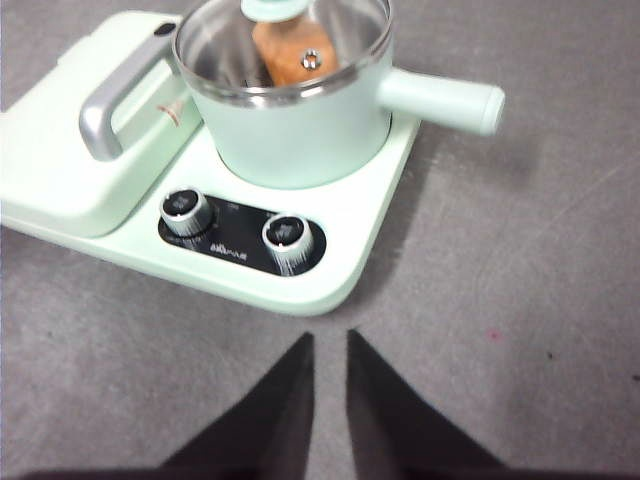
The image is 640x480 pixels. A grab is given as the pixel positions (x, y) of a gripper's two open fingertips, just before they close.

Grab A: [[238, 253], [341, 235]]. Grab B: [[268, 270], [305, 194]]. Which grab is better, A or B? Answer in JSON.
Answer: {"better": "A", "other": "blocked"}

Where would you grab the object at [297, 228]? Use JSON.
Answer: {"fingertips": [[252, 256], [326, 232]]}

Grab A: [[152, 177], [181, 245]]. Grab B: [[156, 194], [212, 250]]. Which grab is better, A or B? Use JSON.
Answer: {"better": "B", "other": "slips"}

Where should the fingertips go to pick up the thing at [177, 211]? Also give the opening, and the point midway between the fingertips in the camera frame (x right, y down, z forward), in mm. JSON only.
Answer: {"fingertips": [[175, 183], [212, 251]], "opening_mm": 80, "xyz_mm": [-103, -18, 342]}

